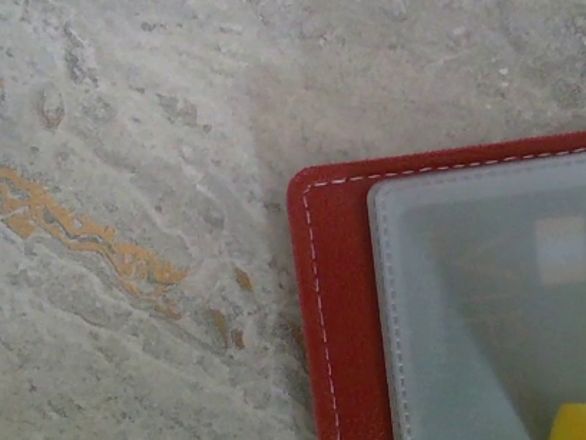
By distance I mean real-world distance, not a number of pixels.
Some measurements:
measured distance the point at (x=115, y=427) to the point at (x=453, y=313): 6.6 cm.
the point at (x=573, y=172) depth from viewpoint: 10.0 cm.
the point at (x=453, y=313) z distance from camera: 10.0 cm.
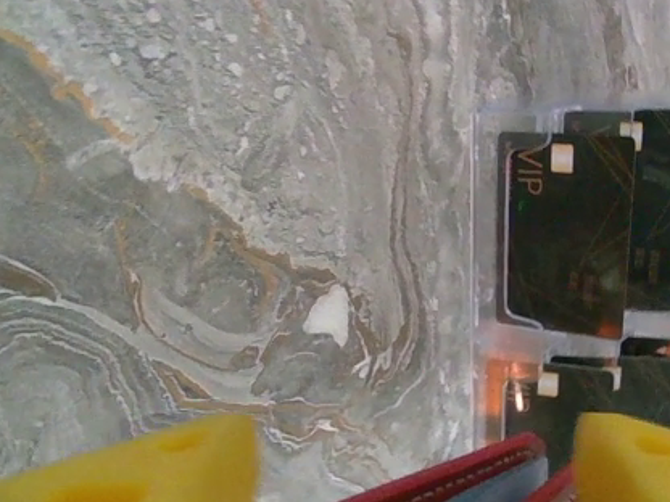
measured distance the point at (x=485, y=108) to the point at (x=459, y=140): 2.1 cm.
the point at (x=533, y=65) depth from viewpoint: 27.0 cm.
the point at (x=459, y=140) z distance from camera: 23.7 cm.
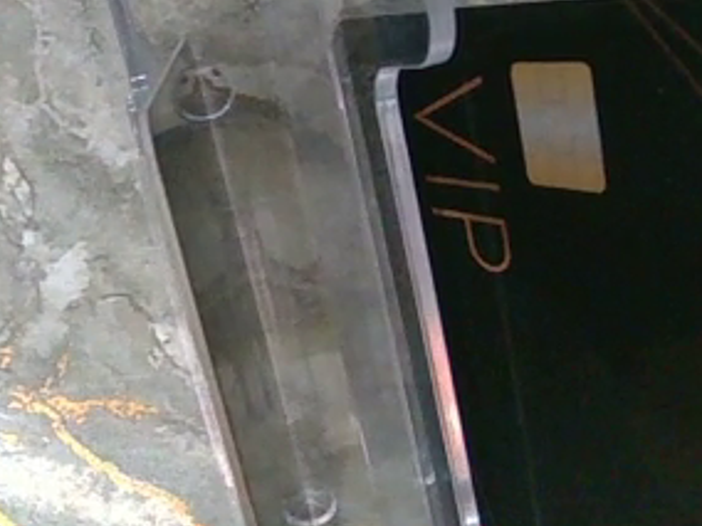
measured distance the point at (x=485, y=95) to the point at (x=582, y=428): 3.3 cm.
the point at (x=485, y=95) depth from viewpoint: 8.5 cm.
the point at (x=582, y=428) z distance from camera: 9.3 cm.
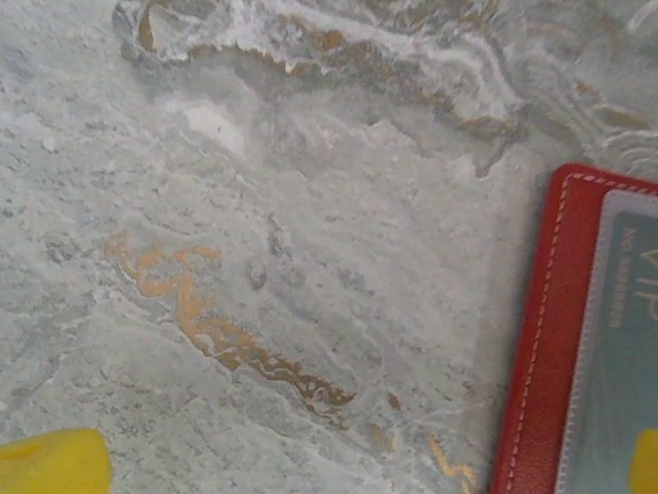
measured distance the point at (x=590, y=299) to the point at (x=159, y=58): 12.3 cm.
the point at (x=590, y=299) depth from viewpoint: 12.5 cm.
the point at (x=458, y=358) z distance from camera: 13.2 cm.
